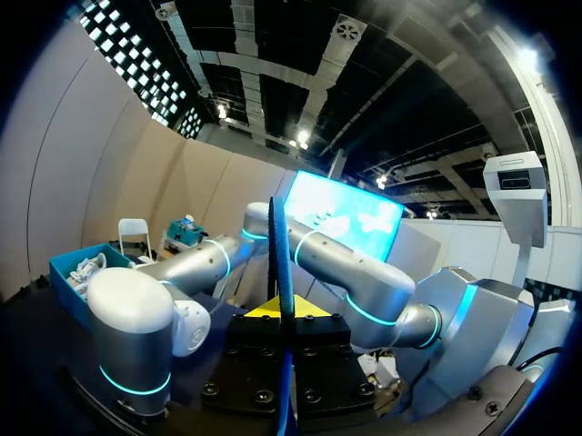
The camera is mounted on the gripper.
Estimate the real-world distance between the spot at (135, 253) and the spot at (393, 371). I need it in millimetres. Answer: 3629 millimetres
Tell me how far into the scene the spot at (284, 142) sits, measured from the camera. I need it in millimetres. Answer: 6988 millimetres
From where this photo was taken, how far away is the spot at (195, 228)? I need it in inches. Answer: 73.7 inches
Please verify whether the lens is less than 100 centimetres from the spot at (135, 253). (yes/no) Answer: no
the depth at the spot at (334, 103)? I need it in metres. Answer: 4.420 metres
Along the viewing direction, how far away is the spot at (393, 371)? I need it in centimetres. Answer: 142.4 centimetres
